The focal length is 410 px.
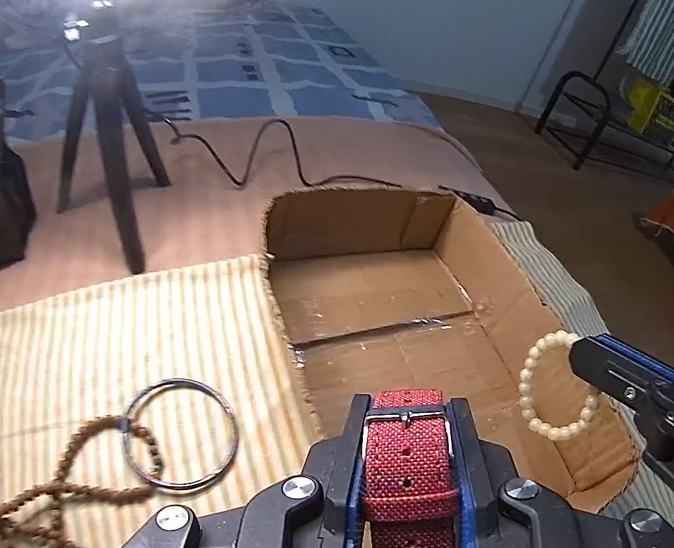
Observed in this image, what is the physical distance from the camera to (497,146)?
1.468m

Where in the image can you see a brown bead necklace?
(23, 505)

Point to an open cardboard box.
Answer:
(339, 216)

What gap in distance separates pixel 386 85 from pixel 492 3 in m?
1.198

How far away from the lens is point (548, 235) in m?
1.086

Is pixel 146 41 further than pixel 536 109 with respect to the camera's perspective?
No

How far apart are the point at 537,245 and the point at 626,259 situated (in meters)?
1.000

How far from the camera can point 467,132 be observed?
1.484m

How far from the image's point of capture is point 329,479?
0.082m

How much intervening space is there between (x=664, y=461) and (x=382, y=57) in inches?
69.40

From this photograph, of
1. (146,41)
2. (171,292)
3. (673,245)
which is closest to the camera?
(171,292)

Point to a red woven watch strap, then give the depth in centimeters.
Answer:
(409, 485), 7.8 centimeters

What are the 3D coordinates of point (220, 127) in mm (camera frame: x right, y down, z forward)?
(-147, -178, 472)

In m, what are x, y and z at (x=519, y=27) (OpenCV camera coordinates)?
(0.781, -1.162, 1.534)

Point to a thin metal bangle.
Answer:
(181,442)

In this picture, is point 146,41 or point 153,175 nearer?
point 153,175

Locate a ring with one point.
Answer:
(560, 384)

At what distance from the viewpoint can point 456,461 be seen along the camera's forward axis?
8.4 cm

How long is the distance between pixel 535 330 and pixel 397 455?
0.222 metres

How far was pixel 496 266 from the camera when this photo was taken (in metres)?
0.301

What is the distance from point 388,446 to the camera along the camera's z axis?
0.088 metres

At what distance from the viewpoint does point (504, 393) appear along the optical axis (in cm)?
27.0
